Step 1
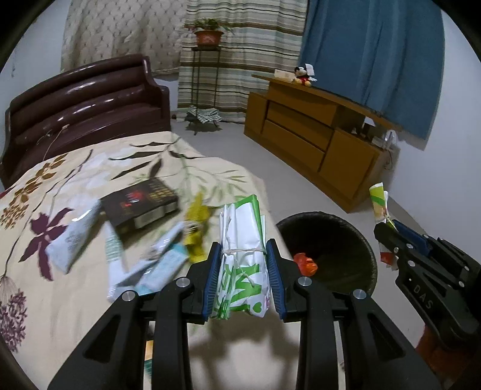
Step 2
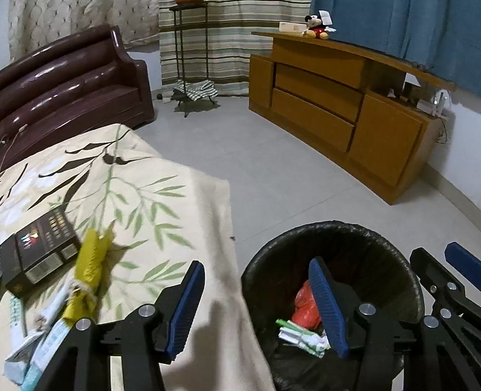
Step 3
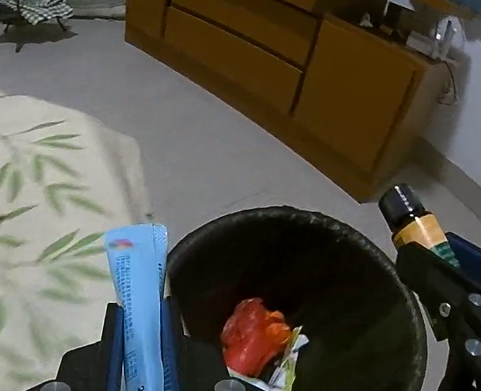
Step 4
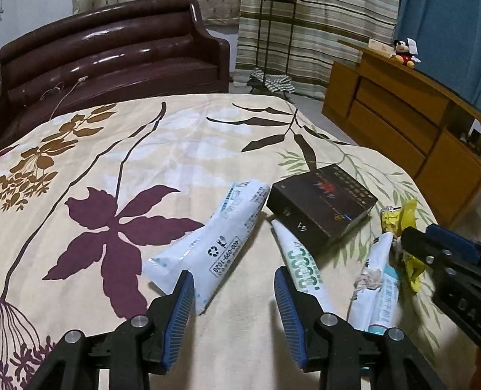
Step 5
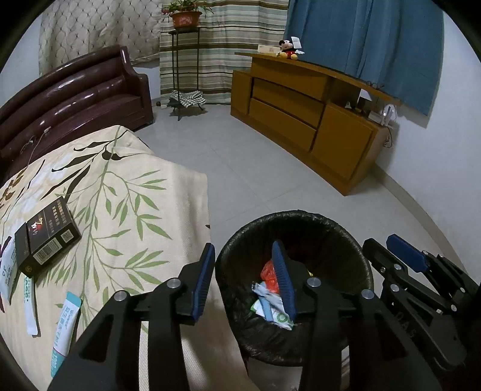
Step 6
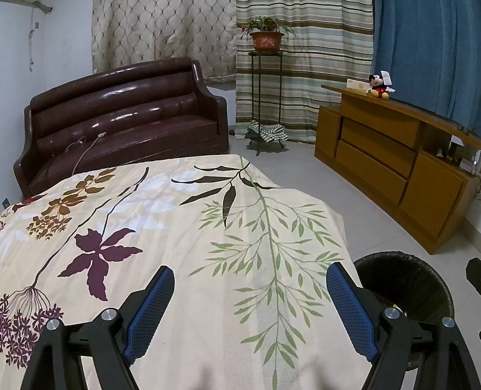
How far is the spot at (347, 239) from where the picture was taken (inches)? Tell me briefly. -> The camera is 42.8 in from the spot at (347, 239).
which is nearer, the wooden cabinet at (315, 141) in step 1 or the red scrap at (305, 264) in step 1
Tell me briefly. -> The red scrap is in front.
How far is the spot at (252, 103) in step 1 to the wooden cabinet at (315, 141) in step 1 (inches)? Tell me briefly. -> 31.6 in or so.
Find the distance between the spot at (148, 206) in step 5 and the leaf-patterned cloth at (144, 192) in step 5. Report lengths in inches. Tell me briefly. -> That's roughly 0.9 in.
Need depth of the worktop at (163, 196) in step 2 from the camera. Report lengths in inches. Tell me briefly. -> 8.3 in, roughly.
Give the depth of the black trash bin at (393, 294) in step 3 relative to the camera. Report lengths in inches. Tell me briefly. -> About 13.9 in from the camera.
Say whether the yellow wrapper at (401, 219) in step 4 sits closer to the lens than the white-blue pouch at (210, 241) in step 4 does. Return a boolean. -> false
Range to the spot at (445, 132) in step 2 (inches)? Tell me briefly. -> Maybe 34.9 in.
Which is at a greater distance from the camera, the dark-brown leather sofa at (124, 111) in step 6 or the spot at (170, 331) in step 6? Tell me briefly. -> The dark-brown leather sofa at (124, 111) in step 6, I'd say.
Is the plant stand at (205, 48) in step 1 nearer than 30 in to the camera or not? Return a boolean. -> false
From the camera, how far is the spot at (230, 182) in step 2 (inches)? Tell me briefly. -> Somewhere near 46.5 in.
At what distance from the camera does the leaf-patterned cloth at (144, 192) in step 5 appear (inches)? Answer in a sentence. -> The camera is 6.7 in from the leaf-patterned cloth at (144, 192) in step 5.
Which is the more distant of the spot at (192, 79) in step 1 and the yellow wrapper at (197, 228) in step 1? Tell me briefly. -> The spot at (192, 79) in step 1 is farther.
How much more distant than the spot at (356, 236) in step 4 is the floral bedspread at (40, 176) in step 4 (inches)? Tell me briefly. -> Roughly 1.1 in.
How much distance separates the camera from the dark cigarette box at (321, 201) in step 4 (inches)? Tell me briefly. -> Around 6.2 in.
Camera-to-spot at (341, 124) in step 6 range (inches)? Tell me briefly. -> Maybe 59.8 in.
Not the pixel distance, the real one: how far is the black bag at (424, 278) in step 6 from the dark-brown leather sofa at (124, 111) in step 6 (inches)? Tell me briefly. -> The distance is about 92.1 in.
